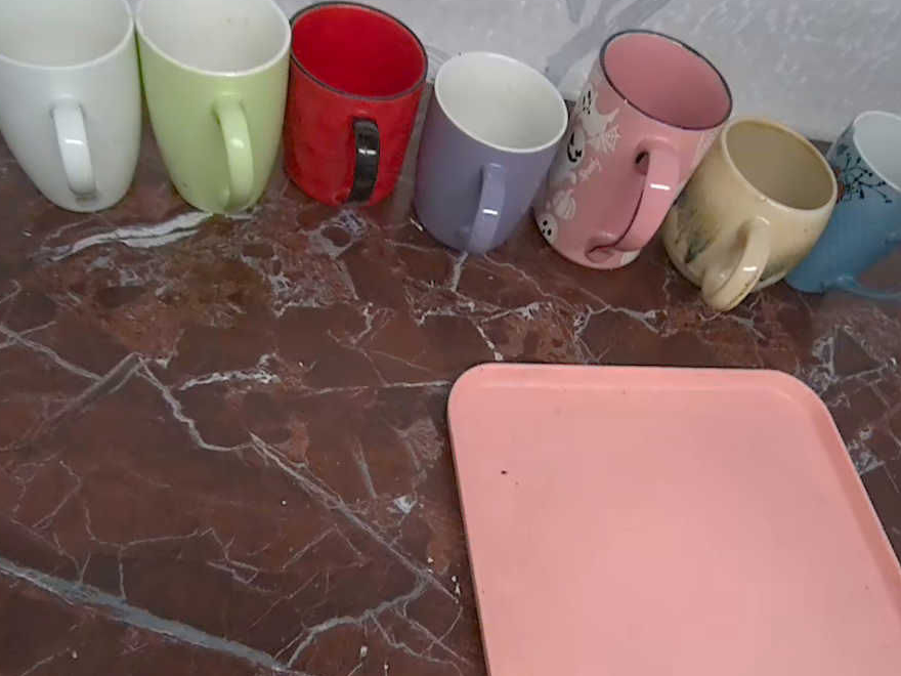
<question>Poking the green mug at pixel (209, 23) so it moves away from the image's vertical centre line: right or left side?</question>
<answer>right</answer>
<question>If this photo were rotated a full 360 degrees, would the green mug at pixel (209, 23) end up to the right or left of the blue mug at pixel (898, 176)?</question>
<answer>left</answer>
<question>In a swap of the blue mug at pixel (898, 176) and the white mug at pixel (45, 23), is the blue mug at pixel (898, 176)'s trip across the image toward the right or left?</question>
<answer>left</answer>
<question>If you covered the half of the photo that does show the white mug at pixel (45, 23), which half would stay visible, left or right?</question>
<answer>right</answer>
